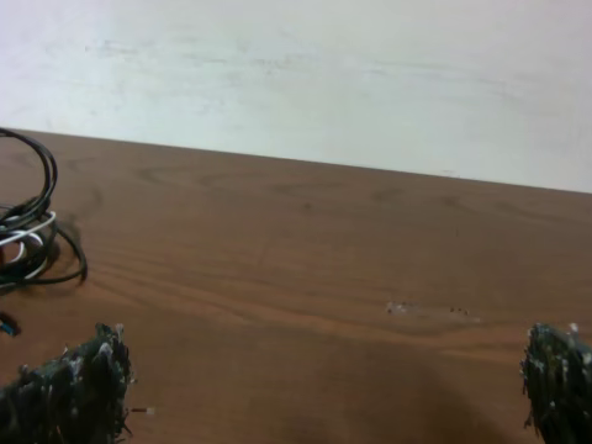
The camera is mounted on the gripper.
[INFO] further back: pixel column 10, row 378 or pixel column 484, row 183: pixel column 484, row 183
[INFO] pixel column 405, row 252 camera depth: 41.9 centimeters
[INFO] sensor-to-pixel column 583, row 112 distance: 50.7 centimeters
[INFO] depth of pixel column 390, row 169: 59.2 centimeters
[INFO] viewer distance to pixel column 14, row 228: 40.2 centimeters
[INFO] pixel column 523, row 123 camera range: 52.6 centimeters
[INFO] Euclidean pixel column 405, row 252–pixel column 583, row 112: 33.3 centimeters
[INFO] dist pixel column 10, row 378 to pixel column 484, row 183: 57.5 centimeters
